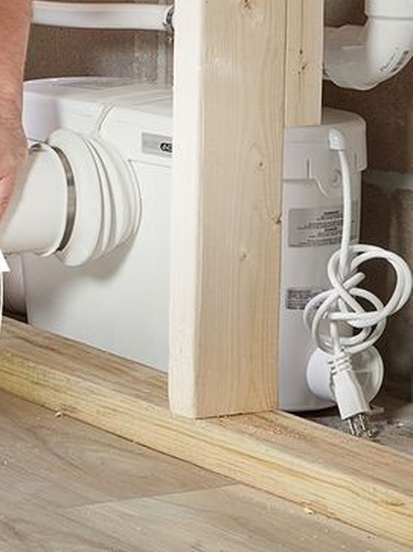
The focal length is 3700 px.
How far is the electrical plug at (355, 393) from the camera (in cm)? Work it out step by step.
Endpoints: (371, 345), (371, 436)
True span ≈ 8.1 cm
Span in pixels = 436 - 345 = 91 px
Distance = focal length * true span / span in pixels = 3700 * 8.1 / 91 = 329.3 cm
